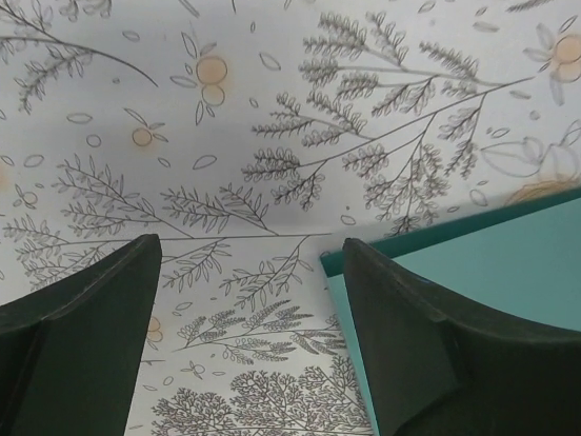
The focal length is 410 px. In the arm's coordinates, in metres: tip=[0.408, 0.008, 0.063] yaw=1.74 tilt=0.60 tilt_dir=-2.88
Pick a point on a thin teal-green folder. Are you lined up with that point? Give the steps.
Thin teal-green folder: pixel (562, 219)
Where the gripper would land if lowered straight down: (256, 211)
Error right in the image ≈ 0.134 m
Error up in the image ≈ 0.000 m
Image right, in the arm's axes = (cos(yaw), sin(yaw)) = (cos(1.74), sin(1.74)) = (-0.168, 0.986)
Image up, in the arm's axes = (-sin(yaw), cos(yaw)) = (-0.986, -0.168)
Move = error right × image right + error up × image up = 0.134 × (-0.168, 0.986) + 0.000 × (-0.986, -0.168) = (-0.023, 0.132) m
Goal = tip + move = (0.408, 0.008) + (-0.023, 0.132) = (0.385, 0.140) m
Length of the move = √((-0.023)² + 0.132²) = 0.134 m
Lined up (within 0.02 m)? 0.134 ≥ 0.02, so no
